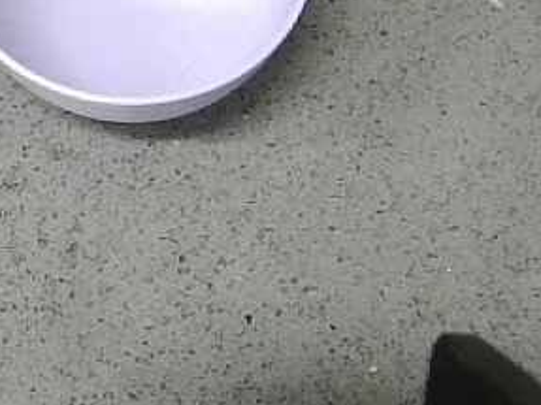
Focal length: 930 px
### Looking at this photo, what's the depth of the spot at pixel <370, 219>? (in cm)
36.9

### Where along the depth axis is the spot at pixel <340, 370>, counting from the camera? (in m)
0.345

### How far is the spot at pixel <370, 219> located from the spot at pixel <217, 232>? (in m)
0.060

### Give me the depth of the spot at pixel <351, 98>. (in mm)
387

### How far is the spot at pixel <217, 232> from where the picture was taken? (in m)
0.358

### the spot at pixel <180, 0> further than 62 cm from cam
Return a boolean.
False

